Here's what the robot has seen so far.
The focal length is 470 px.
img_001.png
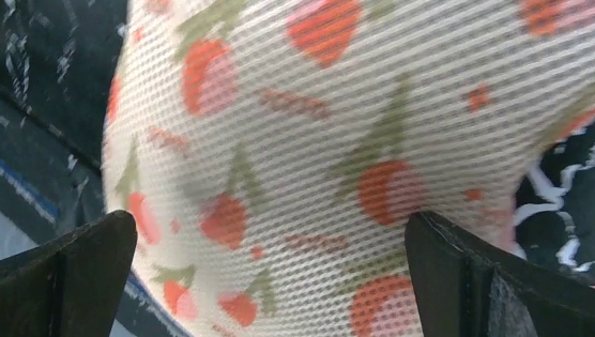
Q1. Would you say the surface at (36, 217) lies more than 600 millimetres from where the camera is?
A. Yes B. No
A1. B

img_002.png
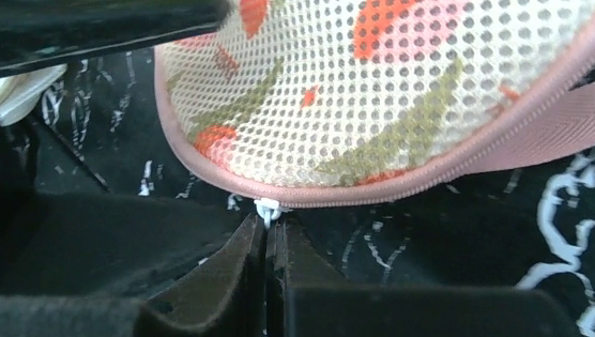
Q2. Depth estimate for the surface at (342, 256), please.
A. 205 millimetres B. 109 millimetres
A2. A

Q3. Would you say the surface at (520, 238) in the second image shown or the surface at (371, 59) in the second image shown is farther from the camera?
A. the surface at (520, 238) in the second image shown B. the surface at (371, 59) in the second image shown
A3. A

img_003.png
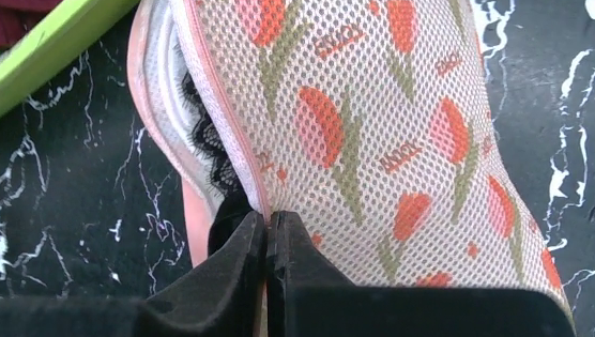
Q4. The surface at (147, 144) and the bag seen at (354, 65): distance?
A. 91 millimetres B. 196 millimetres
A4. B

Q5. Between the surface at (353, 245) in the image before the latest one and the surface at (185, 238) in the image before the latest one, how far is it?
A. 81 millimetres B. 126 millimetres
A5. A

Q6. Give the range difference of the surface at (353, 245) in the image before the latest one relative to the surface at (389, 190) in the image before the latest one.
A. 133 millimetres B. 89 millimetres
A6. B

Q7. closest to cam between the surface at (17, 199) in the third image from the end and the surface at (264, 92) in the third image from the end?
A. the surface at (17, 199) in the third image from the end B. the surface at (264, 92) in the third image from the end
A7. B

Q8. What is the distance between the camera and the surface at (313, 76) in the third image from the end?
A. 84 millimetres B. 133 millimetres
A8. B

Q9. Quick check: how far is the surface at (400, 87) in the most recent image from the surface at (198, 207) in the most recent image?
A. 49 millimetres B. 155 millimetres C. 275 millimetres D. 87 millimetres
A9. B

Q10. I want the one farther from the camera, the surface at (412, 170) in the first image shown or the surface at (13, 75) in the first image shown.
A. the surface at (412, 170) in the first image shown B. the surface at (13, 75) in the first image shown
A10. B

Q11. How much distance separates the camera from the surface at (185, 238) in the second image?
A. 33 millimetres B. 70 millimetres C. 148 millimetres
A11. C

